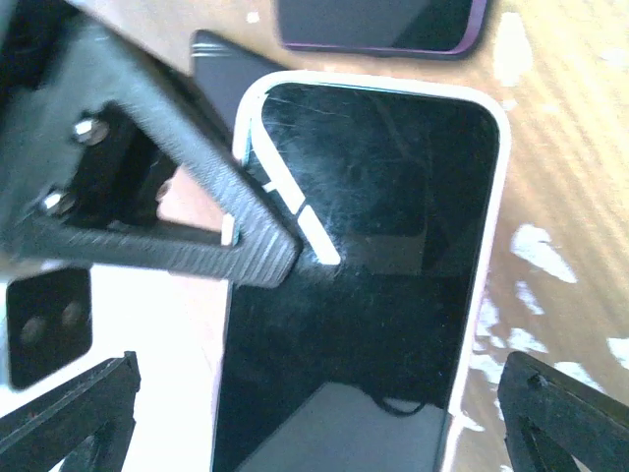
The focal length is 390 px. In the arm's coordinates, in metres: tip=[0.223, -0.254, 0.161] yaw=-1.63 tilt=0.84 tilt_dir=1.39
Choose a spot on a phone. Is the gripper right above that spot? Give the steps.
Phone: at (414, 29)
Spot straight below the gripper: (381, 337)
Gap right in the image ≈ -0.073 m, after correcting for the viewing angle (in raw pixels, the point is right of the landing spot)
Gap up in the image ≈ 0.098 m
Image right, in the arm's axes = (cos(yaw), sin(yaw)) = (cos(-1.63), sin(-1.63)) = (-0.059, -0.998)
Image up, in the arm's axes = (-sin(yaw), cos(yaw)) = (0.998, -0.059)
Move = gap right × image right + gap up × image up = -0.073 × (-0.059, -0.998) + 0.098 × (0.998, -0.059) = (0.102, 0.067) m
Goal = tip + move = (0.223, -0.254) + (0.102, 0.067) = (0.325, -0.187) m
Distance to move = √(0.102² + 0.067²) = 0.122 m
Lined up (within 0.02 m)? 0.122 ≥ 0.02, so no
